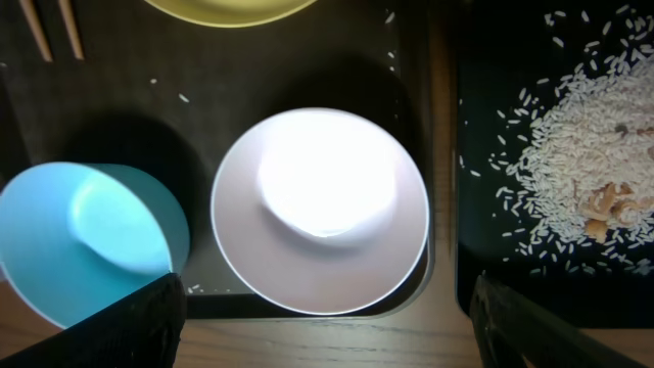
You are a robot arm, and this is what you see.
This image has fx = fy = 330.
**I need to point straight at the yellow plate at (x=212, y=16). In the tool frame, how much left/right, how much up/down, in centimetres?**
Left: 6.7cm, then up: 7.9cm.

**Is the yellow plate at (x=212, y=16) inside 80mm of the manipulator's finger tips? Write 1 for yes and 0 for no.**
0

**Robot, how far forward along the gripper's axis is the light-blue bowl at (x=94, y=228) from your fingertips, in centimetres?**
14.0cm.

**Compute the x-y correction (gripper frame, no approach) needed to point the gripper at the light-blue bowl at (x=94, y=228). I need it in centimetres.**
Left: 17.6cm, then down: 6.5cm.

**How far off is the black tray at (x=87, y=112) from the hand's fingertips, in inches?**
9.0in.

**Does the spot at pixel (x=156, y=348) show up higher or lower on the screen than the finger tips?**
Lower.

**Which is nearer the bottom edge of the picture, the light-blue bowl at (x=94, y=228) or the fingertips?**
The fingertips.

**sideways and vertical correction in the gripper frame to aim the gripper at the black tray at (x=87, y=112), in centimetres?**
Left: 16.6cm, then up: 2.0cm.

